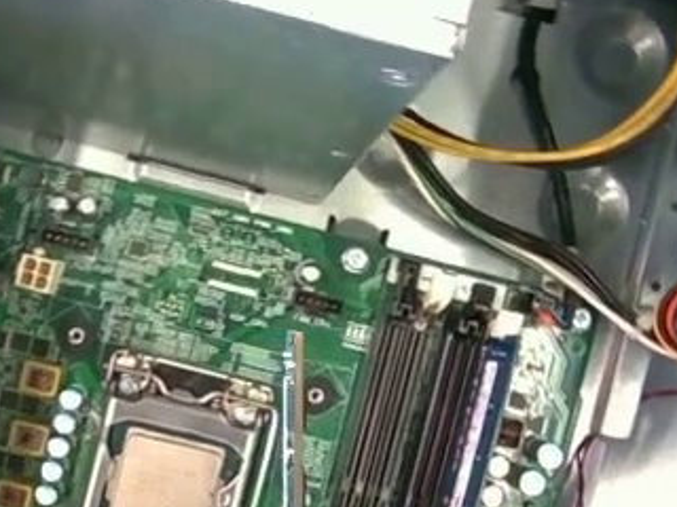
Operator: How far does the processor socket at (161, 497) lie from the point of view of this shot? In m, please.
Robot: Around 0.241 meters.
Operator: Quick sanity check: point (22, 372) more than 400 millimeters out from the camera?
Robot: No
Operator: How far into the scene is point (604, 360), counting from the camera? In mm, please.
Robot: About 281 millimeters from the camera.
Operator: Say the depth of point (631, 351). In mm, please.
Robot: It's roughly 277 millimeters from the lens.
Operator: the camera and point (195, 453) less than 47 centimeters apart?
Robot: Yes
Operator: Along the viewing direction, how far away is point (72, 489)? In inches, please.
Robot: Approximately 9.5 inches.
